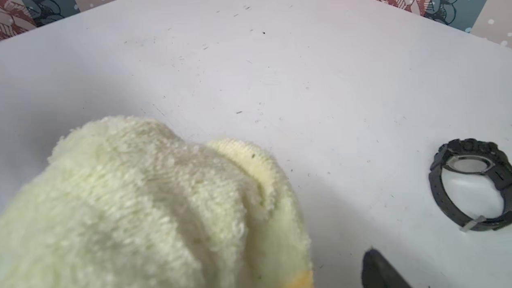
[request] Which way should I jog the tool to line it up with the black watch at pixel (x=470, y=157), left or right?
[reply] Right.
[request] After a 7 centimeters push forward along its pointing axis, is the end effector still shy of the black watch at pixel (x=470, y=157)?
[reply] Yep.
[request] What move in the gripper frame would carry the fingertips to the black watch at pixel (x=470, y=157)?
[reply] Right 20.4 centimeters, down 7.5 centimeters, forward 16.2 centimeters.
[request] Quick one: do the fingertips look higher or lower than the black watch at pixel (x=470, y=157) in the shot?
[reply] Lower.
